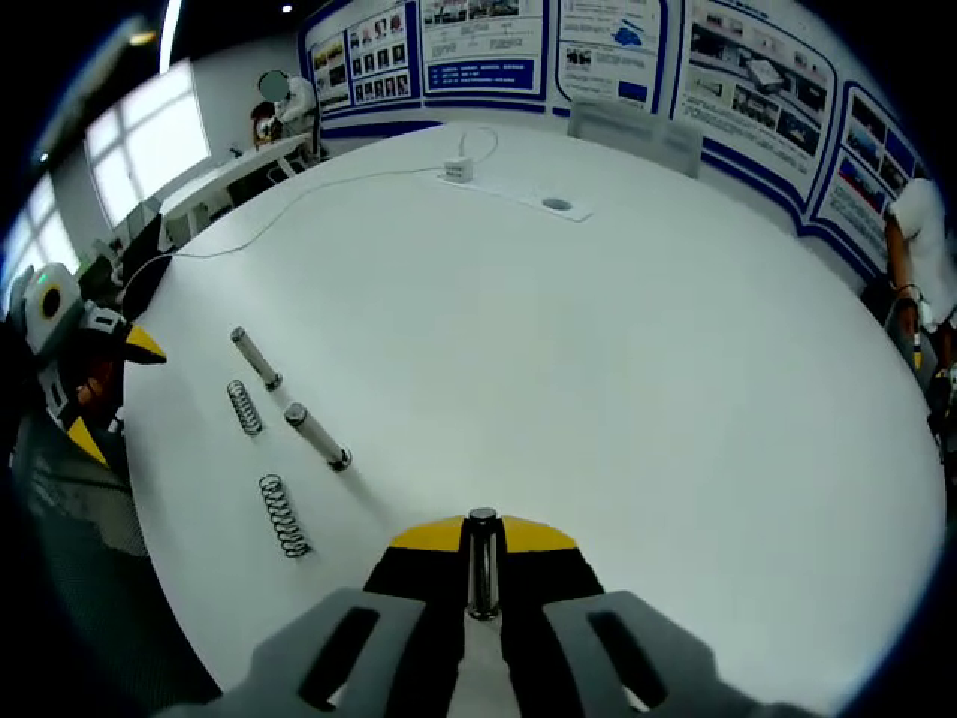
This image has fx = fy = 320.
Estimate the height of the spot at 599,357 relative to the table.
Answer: about 0 millimetres
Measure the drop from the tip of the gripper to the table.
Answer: about 35 millimetres
